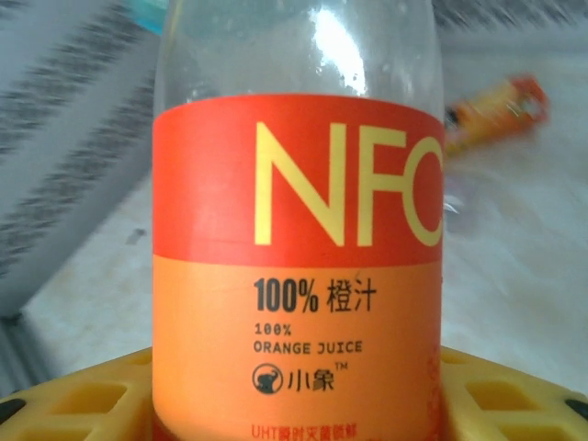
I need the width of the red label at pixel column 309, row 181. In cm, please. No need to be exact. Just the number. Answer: 2
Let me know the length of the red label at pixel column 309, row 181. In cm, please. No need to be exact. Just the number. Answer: 5
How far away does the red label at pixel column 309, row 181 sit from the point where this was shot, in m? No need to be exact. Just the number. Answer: 0.05
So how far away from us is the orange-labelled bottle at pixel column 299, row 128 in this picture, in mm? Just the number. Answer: 49
